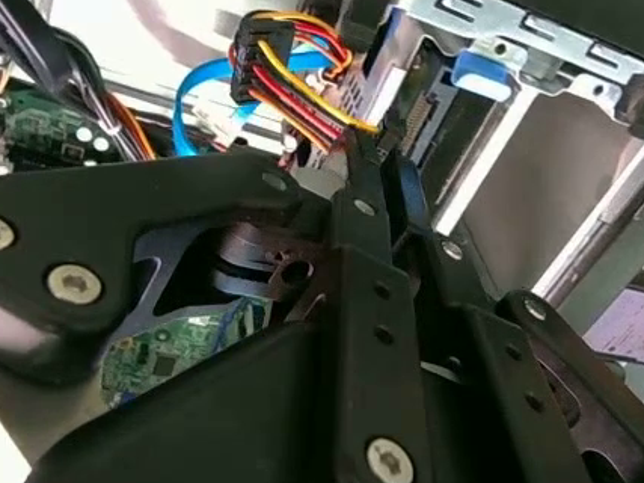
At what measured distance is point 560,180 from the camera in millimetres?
246

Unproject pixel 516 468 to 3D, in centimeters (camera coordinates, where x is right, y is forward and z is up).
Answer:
(2.5, 7.7, -2.9)

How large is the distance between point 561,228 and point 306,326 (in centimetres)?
17.6

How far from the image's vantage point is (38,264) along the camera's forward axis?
0.073m

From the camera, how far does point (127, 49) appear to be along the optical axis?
31.3 cm

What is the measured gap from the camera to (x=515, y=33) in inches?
5.99

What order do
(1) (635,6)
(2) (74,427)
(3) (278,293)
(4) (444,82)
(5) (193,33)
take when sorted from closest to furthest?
(2) (74,427) → (3) (278,293) → (1) (635,6) → (4) (444,82) → (5) (193,33)

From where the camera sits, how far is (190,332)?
424mm

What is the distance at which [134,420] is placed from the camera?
67 millimetres

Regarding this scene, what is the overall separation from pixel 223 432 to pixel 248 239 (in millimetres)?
46

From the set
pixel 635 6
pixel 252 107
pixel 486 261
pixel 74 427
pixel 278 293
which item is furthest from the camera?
pixel 486 261

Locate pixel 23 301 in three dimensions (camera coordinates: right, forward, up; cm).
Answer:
(-3.4, 6.8, -0.7)

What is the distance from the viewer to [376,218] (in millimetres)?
125

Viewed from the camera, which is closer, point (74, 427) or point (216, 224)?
point (74, 427)

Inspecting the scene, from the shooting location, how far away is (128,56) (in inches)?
12.40

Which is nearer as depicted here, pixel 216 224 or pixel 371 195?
pixel 216 224

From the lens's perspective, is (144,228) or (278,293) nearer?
(144,228)

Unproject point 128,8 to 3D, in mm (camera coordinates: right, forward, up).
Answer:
(-99, 300, 119)

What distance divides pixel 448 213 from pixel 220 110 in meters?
0.130

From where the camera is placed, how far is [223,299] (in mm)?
112

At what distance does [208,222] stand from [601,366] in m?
0.078

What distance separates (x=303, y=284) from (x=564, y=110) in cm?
18.4

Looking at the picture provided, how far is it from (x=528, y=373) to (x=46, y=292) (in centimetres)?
7.1
